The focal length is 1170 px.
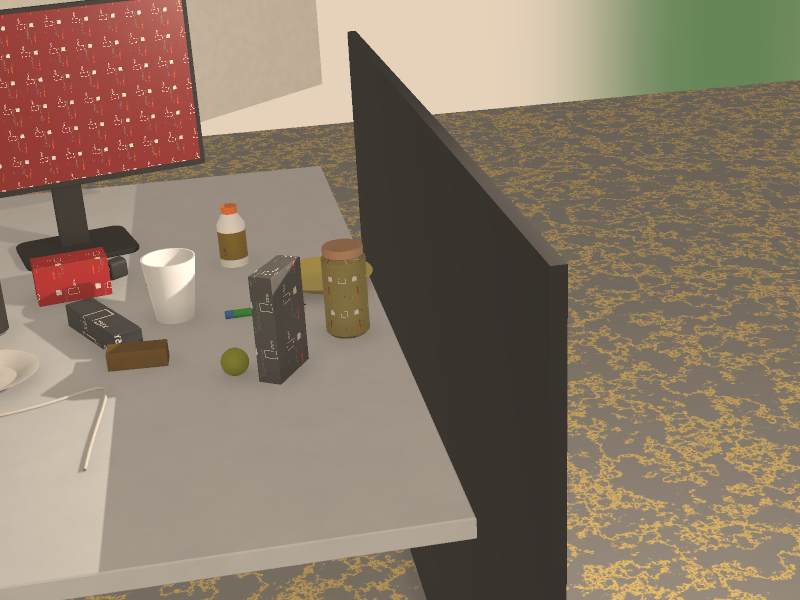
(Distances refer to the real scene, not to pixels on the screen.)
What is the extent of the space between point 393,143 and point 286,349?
2.107ft

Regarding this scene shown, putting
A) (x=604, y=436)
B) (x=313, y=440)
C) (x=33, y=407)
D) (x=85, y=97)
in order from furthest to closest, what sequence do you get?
1. (x=604, y=436)
2. (x=85, y=97)
3. (x=33, y=407)
4. (x=313, y=440)

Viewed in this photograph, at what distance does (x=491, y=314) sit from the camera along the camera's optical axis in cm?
157.2

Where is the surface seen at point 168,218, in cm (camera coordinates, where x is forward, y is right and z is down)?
(249.7, -49.5, -17.4)

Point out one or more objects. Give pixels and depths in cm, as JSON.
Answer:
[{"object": "bottle", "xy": [232, 237], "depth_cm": 217.5}]

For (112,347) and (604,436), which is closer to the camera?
(112,347)

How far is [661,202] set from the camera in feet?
16.099

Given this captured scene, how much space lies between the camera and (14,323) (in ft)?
6.569

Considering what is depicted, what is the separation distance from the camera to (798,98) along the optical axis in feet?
21.180

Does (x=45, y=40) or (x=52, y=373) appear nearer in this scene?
(x=52, y=373)

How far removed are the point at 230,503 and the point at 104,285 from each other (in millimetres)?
783

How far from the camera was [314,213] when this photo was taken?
2.477 metres

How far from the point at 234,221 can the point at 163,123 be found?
30.5 centimetres

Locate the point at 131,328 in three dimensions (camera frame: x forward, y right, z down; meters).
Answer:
(1.854, -0.426, 0.045)

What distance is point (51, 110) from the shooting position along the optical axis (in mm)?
2223

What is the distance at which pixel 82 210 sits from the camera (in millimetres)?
2322

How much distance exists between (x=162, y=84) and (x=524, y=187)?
10.090 feet

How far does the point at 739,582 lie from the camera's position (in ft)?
8.227
